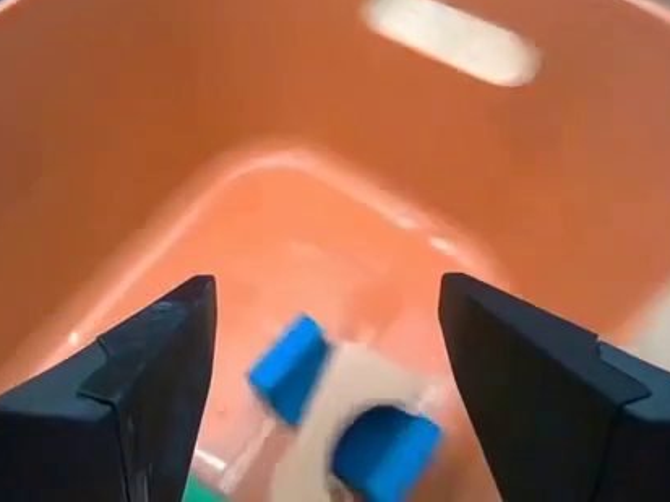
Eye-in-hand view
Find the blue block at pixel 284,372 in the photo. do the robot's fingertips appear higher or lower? In the photo, the robot's fingertips appear higher than the blue block at pixel 284,372.
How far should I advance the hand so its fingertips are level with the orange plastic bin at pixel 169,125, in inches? 5.1 inches along the approach axis.
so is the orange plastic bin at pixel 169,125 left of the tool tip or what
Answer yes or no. Yes
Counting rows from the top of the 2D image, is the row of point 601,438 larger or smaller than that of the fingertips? The row number is larger for point 601,438.
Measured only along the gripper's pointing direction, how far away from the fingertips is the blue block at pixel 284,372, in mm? 51 millimeters ahead.
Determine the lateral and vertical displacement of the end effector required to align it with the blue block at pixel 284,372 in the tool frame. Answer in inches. Go 0.3 inches left and 2.2 inches down.
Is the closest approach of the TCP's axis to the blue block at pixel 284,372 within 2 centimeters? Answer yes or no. No
